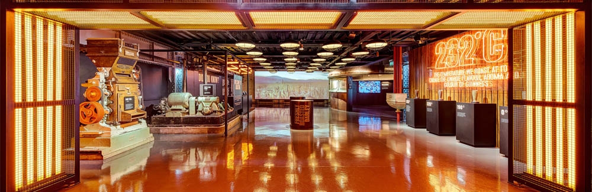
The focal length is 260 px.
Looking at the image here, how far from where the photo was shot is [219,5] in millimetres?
2910

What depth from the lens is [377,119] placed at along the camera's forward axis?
11250 mm

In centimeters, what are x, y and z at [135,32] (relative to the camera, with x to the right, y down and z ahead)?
(-491, -194, 782)

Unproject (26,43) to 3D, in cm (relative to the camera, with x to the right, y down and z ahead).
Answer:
(-314, -61, 297)

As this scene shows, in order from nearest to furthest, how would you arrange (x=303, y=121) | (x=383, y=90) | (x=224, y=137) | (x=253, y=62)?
(x=224, y=137) < (x=303, y=121) < (x=253, y=62) < (x=383, y=90)

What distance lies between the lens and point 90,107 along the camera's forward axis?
499 centimetres

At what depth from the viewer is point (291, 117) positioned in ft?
28.1

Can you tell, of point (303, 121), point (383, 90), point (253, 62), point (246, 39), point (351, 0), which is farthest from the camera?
point (383, 90)

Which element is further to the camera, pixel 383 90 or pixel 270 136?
pixel 383 90

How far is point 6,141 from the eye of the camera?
2760 millimetres

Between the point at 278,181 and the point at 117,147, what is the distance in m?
3.76

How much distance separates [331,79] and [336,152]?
532 inches

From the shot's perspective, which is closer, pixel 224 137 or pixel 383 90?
pixel 224 137

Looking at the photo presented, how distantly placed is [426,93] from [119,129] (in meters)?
9.20

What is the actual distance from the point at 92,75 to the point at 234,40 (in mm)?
4920

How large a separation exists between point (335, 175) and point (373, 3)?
2.45m

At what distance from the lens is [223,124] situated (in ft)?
26.2

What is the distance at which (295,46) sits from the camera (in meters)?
8.22

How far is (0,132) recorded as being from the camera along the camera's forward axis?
273cm

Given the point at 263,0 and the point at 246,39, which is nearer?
the point at 263,0

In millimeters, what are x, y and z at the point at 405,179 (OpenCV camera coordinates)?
(1573, 1204, 3652)

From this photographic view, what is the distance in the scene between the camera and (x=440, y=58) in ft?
26.7

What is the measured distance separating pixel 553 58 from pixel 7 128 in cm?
637
